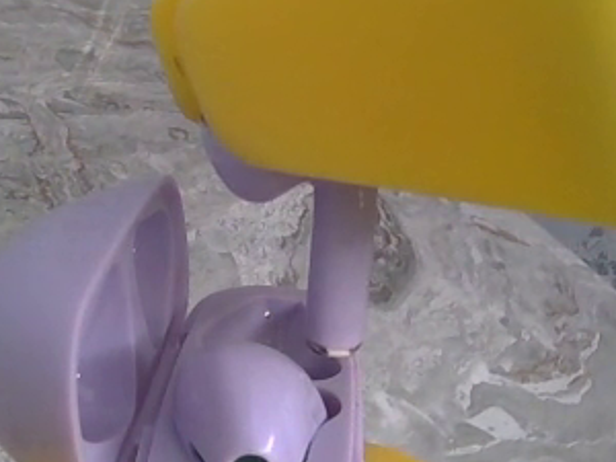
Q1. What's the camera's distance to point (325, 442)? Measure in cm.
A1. 7 cm.

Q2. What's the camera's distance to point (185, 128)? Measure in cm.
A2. 47 cm.

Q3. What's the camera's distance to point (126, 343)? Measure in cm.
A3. 8 cm.

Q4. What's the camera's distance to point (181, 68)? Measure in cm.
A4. 7 cm.

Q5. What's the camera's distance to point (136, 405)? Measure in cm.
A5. 8 cm.

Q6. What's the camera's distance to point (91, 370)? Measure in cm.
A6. 7 cm.

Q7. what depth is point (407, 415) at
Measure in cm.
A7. 39 cm.

